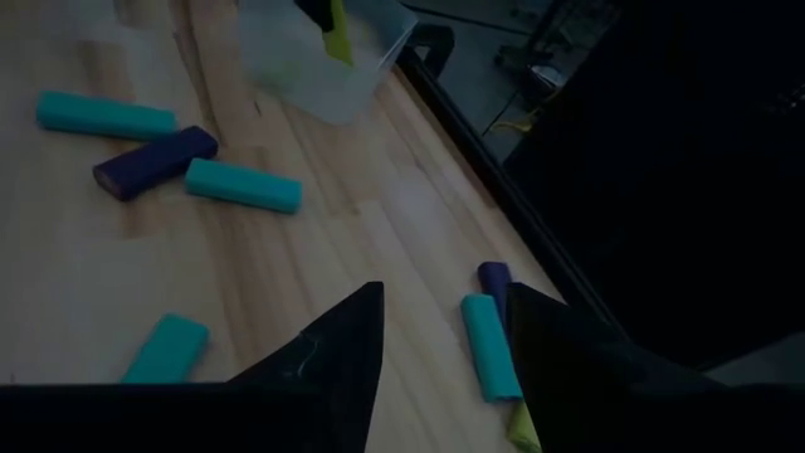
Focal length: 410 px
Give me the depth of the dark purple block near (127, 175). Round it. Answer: approx. 25 centimetres
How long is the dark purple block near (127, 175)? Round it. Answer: approx. 8 centimetres
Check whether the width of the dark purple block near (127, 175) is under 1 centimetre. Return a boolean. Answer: false
